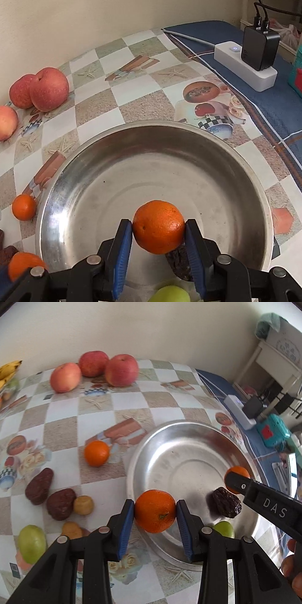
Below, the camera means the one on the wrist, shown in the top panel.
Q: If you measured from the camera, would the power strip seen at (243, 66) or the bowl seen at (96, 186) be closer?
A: the bowl
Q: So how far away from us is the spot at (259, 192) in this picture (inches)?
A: Estimated at 5.6 inches.
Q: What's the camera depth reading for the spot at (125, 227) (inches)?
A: The camera is 4.0 inches from the spot at (125, 227).
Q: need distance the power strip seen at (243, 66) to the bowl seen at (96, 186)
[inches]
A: Estimated: 10.7 inches.
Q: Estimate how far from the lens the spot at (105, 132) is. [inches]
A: The depth is 8.1 inches.
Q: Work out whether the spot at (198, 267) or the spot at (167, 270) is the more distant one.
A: The spot at (167, 270) sits farther back.
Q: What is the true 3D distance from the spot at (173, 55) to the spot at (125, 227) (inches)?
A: Roughly 12.6 inches in a straight line.
